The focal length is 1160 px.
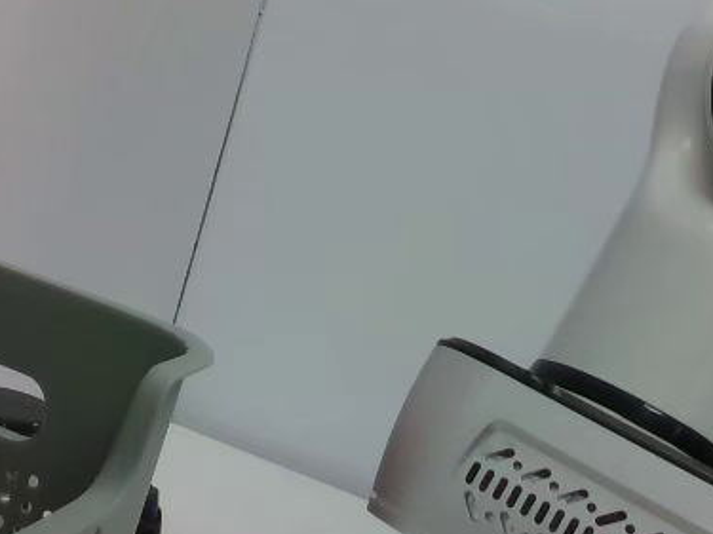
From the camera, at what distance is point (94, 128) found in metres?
0.81

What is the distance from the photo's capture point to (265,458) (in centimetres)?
97.2

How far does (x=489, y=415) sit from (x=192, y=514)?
497 millimetres

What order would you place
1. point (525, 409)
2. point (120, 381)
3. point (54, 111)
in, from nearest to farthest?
point (525, 409) < point (120, 381) < point (54, 111)

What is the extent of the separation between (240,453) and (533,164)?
33.0cm

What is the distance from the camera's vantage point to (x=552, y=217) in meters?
0.91

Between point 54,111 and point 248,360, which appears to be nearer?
point 54,111

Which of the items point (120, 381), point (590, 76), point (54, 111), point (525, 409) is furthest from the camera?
point (590, 76)

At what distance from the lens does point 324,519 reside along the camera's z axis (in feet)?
2.77

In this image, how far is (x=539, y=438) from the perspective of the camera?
1.018 feet

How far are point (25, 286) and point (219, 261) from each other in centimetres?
54.5

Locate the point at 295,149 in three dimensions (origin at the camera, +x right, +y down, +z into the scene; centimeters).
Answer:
(-5.0, -9.7, 95.7)

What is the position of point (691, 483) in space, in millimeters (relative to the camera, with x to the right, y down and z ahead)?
(86, 56, 301)

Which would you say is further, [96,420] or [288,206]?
[288,206]

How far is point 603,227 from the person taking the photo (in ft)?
2.95

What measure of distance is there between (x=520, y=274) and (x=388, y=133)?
0.15m

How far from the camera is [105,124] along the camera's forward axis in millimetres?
826

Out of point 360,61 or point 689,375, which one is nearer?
point 689,375

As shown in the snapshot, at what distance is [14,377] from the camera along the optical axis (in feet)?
2.58

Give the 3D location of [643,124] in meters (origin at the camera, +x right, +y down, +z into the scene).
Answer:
(0.216, -0.107, 0.890)

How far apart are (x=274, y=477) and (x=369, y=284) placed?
17.5cm

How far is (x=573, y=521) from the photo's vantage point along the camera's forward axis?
306mm

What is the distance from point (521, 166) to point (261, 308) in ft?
0.80
